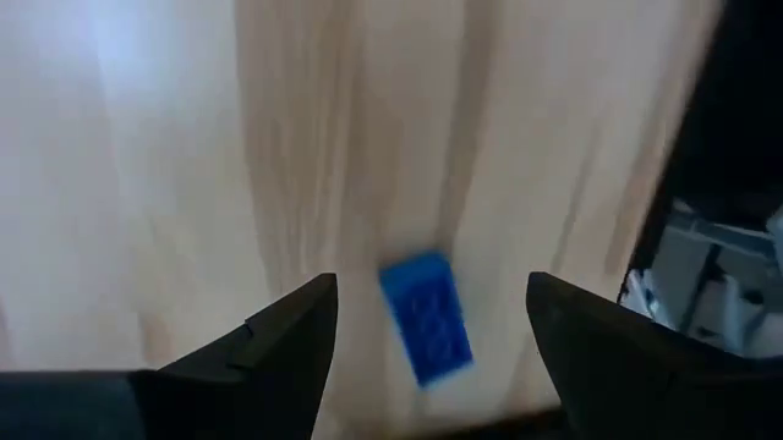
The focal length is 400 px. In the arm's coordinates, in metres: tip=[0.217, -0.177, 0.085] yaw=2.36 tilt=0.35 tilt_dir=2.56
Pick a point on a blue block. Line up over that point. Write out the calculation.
Blue block: at (426, 319)
Going straight down, the gripper lands at: (353, 215)
Offset right in the picture ≈ 0.032 m
Offset up in the picture ≈ -0.055 m
Picture right, in the arm's axes = (cos(yaw), sin(yaw)) = (cos(2.36), sin(2.36)) = (-0.710, 0.704)
Picture up, in the arm's axes = (-sin(yaw), cos(yaw)) = (-0.704, -0.710)
Move = offset right * picture right + offset up * picture up = 0.032 * (-0.710, 0.704) + (-0.055) * (-0.704, -0.710) = (0.016, 0.062) m
Goal = tip + move = (0.217, -0.177) + (0.016, 0.062) = (0.233, -0.115) m
Distance to move = sqrt(0.016^2 + 0.062^2) = 0.064 m
Lined up before the move (within 0.02 m)? 0.064 >= 0.02, so no
